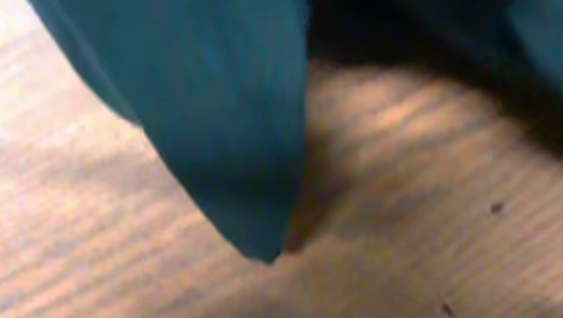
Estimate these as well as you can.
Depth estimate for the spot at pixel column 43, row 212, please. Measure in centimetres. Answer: About 25.7 cm.
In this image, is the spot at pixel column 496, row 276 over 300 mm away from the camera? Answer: No
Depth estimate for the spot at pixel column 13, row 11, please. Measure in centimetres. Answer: I'd say 35.2 cm.
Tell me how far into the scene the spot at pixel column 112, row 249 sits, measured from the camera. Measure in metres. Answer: I'd estimate 0.232 m.
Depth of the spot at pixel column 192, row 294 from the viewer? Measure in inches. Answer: That's 8.2 in.
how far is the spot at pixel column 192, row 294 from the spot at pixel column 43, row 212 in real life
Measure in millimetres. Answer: roughly 86 mm
